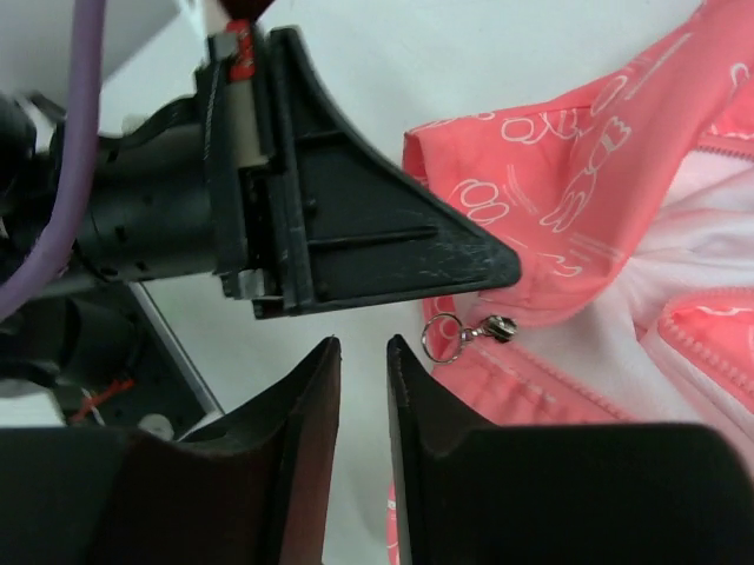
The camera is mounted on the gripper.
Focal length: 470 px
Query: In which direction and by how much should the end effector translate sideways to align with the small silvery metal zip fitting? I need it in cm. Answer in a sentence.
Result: With respect to the gripper tips, the lateral displacement of the small silvery metal zip fitting is 5.1 centimetres to the right.
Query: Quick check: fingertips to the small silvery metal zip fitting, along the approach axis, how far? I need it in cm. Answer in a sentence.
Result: The small silvery metal zip fitting lies ahead of the gripper tips, along the gripper axis, by 1.9 centimetres.
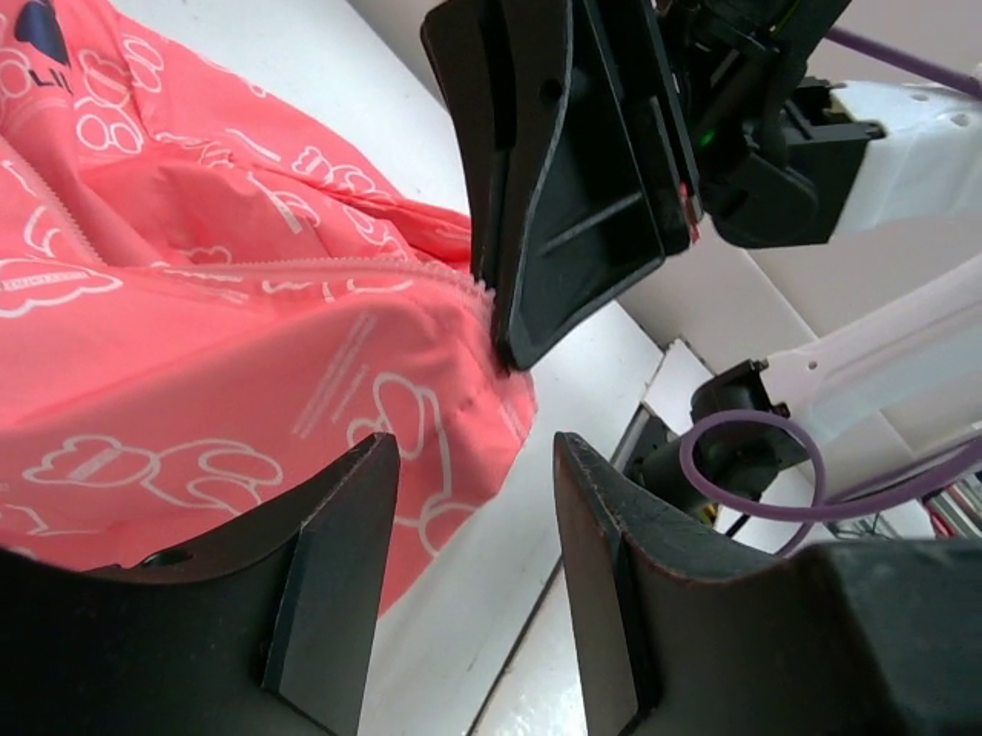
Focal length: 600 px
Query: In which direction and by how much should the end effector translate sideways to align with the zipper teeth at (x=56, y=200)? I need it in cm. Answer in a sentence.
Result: With respect to the gripper tips, the lateral displacement of the zipper teeth at (x=56, y=200) is 19.3 centimetres to the left.
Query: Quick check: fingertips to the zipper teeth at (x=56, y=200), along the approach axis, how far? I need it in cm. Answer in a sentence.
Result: The zipper teeth at (x=56, y=200) lies ahead of the gripper tips, along the gripper axis, by 15.1 centimetres.
